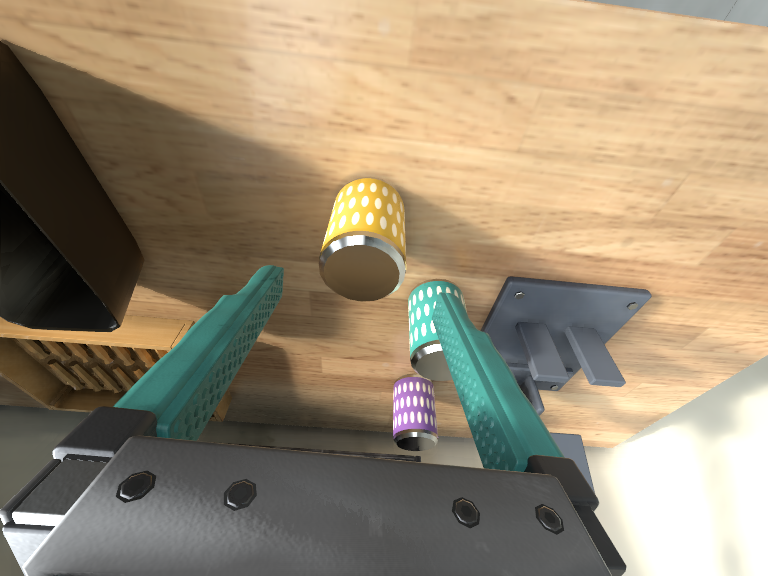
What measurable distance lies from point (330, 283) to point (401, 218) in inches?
2.81

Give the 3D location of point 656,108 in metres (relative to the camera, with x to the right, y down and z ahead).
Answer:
(0.184, -0.121, 0.213)

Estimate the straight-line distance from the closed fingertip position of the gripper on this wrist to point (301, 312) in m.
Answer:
0.219

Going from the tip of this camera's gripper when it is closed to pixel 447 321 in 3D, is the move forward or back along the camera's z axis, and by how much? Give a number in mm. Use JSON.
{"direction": "back", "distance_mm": 22}

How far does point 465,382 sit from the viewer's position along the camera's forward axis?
11.6cm

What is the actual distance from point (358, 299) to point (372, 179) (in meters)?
0.094

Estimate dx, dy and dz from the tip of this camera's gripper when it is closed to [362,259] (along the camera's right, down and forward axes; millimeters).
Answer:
(-1, -21, 30)

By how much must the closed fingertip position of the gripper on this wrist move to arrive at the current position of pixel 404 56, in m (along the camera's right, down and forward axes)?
(0.025, -0.148, 0.029)

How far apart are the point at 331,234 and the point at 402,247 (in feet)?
0.154

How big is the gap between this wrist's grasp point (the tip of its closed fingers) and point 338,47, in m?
0.155

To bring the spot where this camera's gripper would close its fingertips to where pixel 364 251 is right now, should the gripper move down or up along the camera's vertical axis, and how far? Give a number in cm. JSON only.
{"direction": "up", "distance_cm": 2.6}

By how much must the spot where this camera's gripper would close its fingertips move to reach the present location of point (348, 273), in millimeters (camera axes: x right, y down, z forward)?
(-11, -13, 39)

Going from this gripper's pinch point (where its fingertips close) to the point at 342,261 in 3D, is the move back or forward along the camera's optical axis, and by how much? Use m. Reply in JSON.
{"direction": "forward", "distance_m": 0.032}

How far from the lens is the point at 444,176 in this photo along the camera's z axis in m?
0.250

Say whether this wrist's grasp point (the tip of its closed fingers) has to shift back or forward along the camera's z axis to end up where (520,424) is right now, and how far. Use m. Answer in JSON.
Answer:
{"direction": "back", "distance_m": 0.080}

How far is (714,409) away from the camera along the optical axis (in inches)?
28.23

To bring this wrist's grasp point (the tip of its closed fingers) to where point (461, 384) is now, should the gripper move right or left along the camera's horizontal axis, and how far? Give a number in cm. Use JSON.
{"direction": "right", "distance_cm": 4.1}

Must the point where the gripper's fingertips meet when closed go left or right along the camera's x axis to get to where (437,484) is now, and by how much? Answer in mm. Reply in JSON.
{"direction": "right", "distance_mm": 22}

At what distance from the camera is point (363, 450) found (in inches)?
22.80

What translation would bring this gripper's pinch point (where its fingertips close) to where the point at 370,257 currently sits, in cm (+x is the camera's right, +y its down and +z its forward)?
(0.4, -2.2, 2.9)
